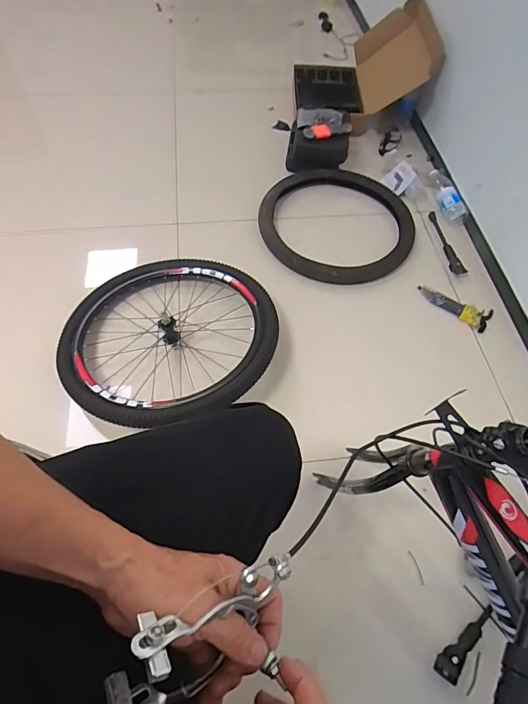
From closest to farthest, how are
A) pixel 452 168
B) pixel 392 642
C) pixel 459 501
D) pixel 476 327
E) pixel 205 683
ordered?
pixel 205 683 → pixel 459 501 → pixel 392 642 → pixel 476 327 → pixel 452 168

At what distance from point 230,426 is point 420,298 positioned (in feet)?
2.860

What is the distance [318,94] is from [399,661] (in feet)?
5.652

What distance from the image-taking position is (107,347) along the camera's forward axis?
105.3 centimetres

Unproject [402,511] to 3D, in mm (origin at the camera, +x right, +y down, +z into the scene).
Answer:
(294, 337, 907)

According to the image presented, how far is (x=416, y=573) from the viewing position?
85.8 cm

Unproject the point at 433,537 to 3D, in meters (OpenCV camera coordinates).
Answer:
(0.342, 0.374, 0.861)

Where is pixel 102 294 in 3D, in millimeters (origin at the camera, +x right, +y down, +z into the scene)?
(-438, -155, 1162)

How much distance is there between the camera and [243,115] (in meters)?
1.640

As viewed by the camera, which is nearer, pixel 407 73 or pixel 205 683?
pixel 205 683

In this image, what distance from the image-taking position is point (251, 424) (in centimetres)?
48.4

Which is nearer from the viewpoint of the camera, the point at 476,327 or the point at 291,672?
the point at 291,672

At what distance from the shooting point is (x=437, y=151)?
1406mm

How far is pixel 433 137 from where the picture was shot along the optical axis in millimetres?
1410

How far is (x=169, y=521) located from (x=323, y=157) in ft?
4.082

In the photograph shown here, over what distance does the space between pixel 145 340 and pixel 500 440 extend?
2.763 ft

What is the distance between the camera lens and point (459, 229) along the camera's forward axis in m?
1.295

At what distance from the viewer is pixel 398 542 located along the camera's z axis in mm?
889

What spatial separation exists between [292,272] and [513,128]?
28.62 inches

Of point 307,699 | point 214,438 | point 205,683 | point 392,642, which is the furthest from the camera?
point 392,642

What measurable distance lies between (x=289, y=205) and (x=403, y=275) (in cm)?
42.3

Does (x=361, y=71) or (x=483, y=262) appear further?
(x=361, y=71)

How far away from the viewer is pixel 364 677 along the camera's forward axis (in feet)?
2.676
